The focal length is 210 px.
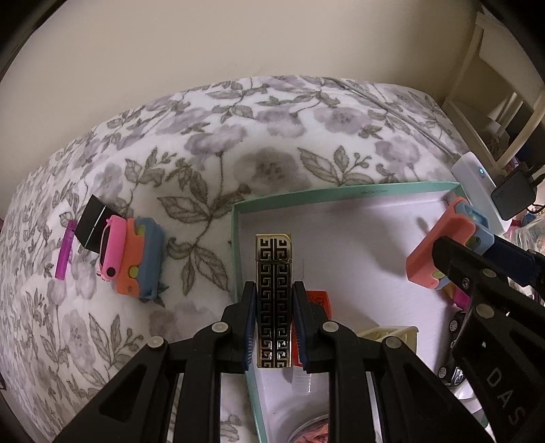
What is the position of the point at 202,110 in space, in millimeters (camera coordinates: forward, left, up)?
(241, 94, 170)

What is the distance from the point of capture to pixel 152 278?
147 mm

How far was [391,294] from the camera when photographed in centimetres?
14.4

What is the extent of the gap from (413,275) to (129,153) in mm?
331

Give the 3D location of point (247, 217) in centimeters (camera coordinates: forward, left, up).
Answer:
(16.0, 1.9, 1.3)

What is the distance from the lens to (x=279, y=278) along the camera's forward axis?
0.11 meters

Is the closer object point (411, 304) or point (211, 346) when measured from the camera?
point (211, 346)

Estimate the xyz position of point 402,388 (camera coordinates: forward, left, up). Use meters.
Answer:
(0.041, -0.040, -0.048)

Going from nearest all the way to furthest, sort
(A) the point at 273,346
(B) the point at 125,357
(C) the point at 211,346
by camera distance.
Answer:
(C) the point at 211,346 < (A) the point at 273,346 < (B) the point at 125,357

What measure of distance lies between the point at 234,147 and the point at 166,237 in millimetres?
116

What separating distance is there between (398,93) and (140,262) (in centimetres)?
44.3

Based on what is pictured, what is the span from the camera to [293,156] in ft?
0.66

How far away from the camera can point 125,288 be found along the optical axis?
137 mm

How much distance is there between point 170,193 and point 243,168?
0.256 feet

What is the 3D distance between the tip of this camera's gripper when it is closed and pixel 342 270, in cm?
6.0

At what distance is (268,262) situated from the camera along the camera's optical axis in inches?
4.50

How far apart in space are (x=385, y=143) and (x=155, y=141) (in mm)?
287

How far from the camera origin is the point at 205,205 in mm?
183

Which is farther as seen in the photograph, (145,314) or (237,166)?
(237,166)

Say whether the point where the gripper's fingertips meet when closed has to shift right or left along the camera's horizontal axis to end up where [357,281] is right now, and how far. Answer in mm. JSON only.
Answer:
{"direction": "right", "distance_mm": 66}

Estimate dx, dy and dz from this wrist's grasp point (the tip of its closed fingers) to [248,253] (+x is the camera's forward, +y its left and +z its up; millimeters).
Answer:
(29, 17, 20)

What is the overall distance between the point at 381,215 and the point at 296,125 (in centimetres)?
13.8

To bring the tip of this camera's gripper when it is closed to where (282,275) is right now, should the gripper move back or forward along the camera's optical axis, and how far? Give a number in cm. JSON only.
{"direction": "back", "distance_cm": 1.8}

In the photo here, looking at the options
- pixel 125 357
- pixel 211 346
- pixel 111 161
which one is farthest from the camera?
pixel 111 161

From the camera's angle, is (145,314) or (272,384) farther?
(145,314)

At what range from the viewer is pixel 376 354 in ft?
0.21

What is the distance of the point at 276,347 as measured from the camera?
0.11 m
